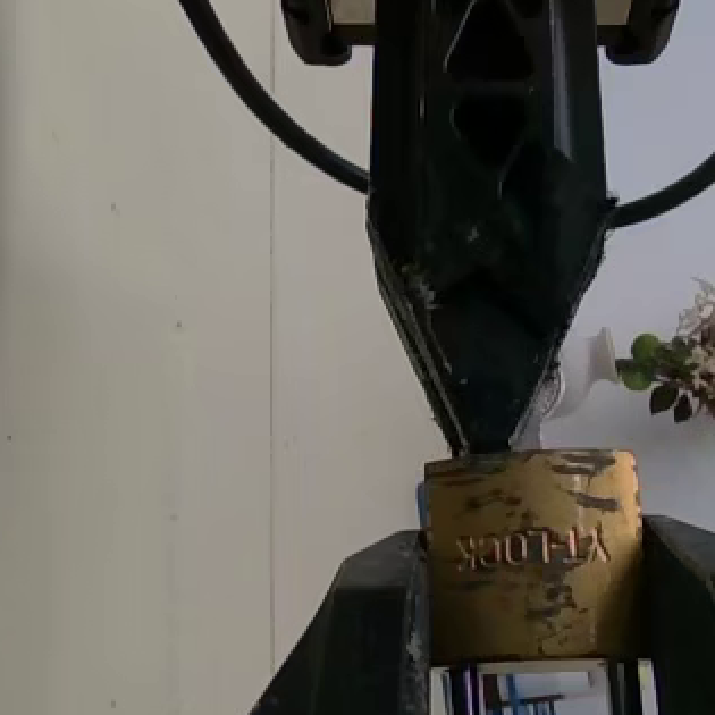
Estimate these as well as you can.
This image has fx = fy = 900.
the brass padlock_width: 2.3 cm
